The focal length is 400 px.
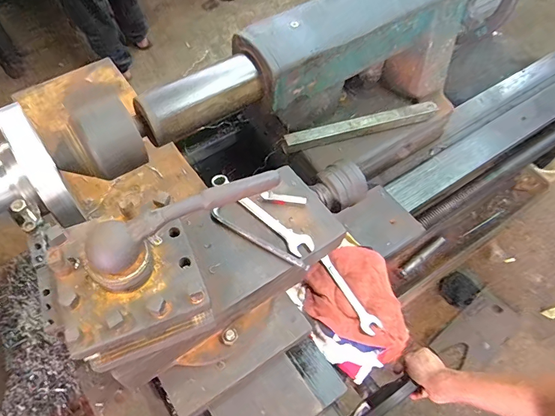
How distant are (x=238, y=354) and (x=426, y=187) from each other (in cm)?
51.3

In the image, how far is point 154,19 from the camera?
2.081m

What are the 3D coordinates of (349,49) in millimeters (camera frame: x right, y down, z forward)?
(106, -238, 623)

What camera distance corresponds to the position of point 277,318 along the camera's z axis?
53.5 centimetres

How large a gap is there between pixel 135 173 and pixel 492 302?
58.09 inches

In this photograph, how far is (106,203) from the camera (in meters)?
0.615

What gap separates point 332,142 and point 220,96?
25.6 centimetres

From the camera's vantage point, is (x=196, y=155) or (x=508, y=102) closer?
(x=196, y=155)

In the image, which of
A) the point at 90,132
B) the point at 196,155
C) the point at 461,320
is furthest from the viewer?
the point at 461,320

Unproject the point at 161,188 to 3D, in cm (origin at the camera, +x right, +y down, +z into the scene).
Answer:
(-19.4, -3.1, 64.1)

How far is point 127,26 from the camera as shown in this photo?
6.364 ft

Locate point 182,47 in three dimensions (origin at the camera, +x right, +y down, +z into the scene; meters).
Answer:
(-0.536, -0.897, 2.216)

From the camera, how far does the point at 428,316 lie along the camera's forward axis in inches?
59.72

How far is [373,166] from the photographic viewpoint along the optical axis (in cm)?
78.1

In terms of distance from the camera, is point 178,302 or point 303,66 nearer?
point 178,302

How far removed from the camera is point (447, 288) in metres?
1.578

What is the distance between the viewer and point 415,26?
66.8 centimetres

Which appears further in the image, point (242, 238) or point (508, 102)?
point (508, 102)

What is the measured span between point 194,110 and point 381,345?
424 millimetres

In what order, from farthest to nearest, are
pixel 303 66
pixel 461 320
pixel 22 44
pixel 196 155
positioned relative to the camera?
pixel 22 44 > pixel 461 320 > pixel 196 155 > pixel 303 66

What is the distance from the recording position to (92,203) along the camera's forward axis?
0.613 metres

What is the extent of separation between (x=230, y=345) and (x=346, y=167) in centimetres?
28.9

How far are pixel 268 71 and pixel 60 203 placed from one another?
1.068 ft
